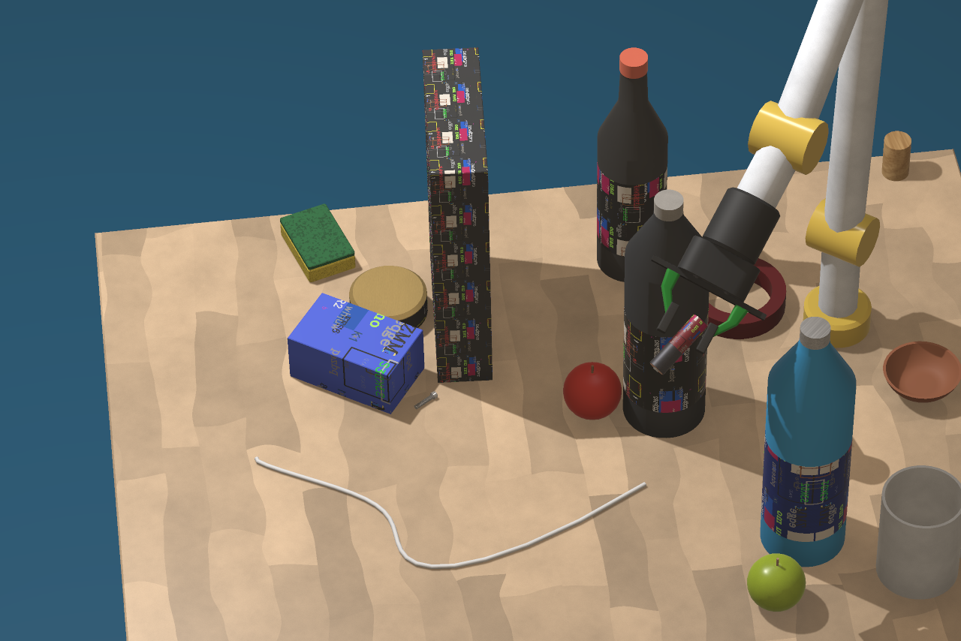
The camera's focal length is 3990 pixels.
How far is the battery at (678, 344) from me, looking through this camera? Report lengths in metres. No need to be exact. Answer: It's about 3.9 m away.
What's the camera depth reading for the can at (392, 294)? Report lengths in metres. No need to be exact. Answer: Maybe 4.3 m.
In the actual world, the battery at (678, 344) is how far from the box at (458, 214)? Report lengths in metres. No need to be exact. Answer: I'd say 0.3 m.
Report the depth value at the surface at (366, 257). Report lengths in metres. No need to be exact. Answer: Close to 4.4 m.
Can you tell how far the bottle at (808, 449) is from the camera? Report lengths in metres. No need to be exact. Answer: Its depth is about 4.0 m.
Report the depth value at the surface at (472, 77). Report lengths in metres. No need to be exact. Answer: Depth: 4.2 m.
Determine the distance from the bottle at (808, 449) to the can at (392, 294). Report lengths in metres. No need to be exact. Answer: My estimate is 0.6 m.
